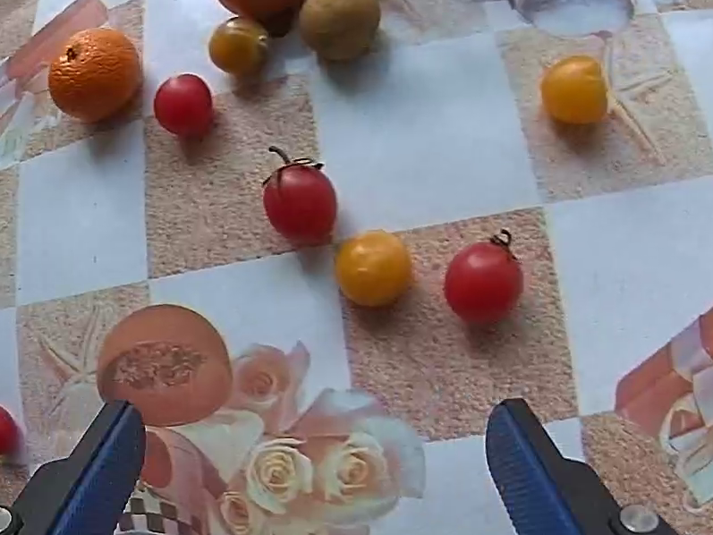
For a vector drawn from the small red tomato at (484,274) to the yellow tomato at (374,262) in image coordinates, does its horizontal component point right or left?
=> left
Which half of the photo, left or right, would you crop off to keep the small red tomato at (484,274)?
=> left
